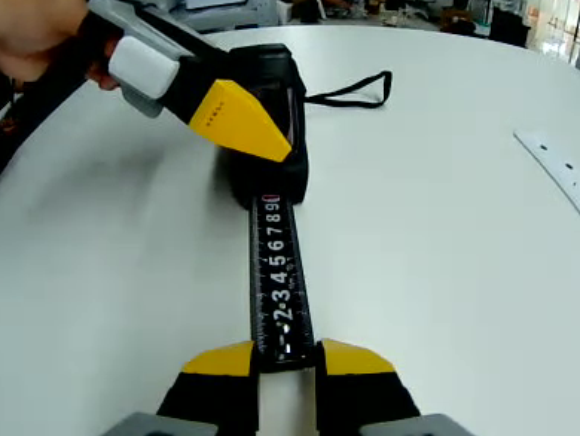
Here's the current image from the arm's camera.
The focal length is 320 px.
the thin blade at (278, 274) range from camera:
14.5 cm
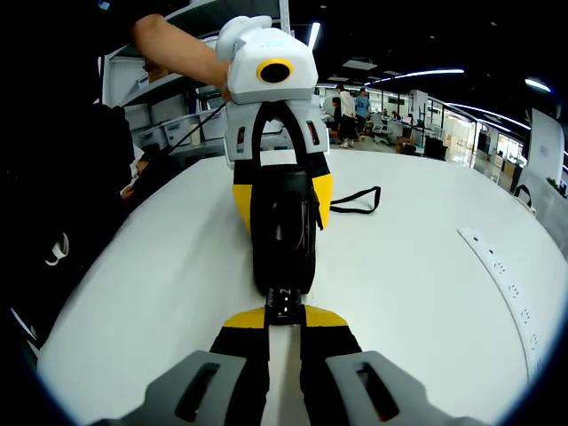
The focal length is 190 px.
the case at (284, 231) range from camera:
11.5 cm
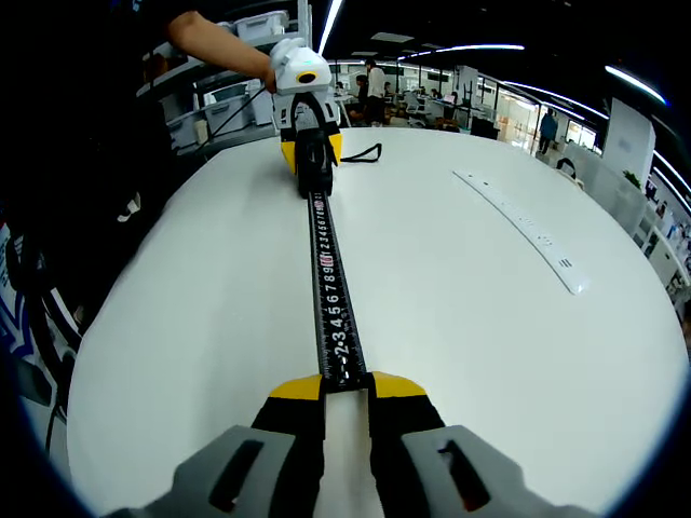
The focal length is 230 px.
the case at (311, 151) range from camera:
25.3 cm
